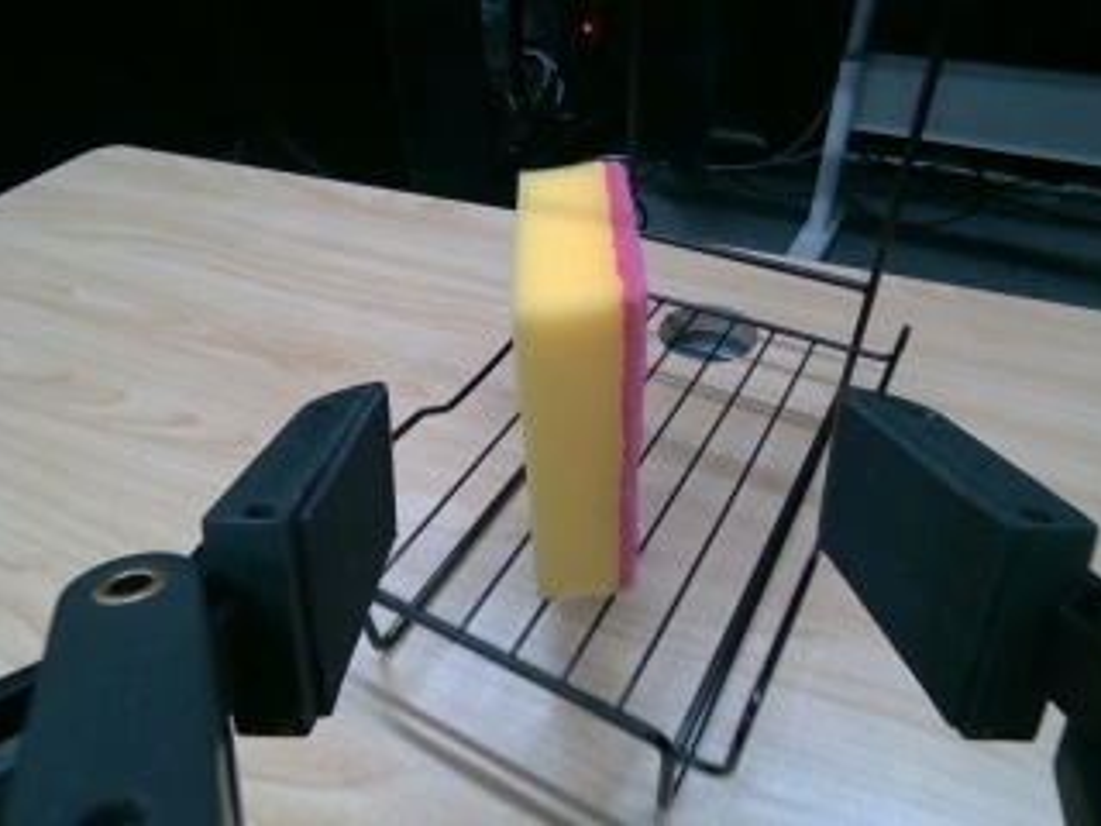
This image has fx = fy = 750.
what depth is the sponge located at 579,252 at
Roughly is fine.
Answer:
approx. 17 centimeters
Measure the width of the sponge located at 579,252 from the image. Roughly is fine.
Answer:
approx. 3 centimeters
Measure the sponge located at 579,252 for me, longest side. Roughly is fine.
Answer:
approx. 12 centimeters
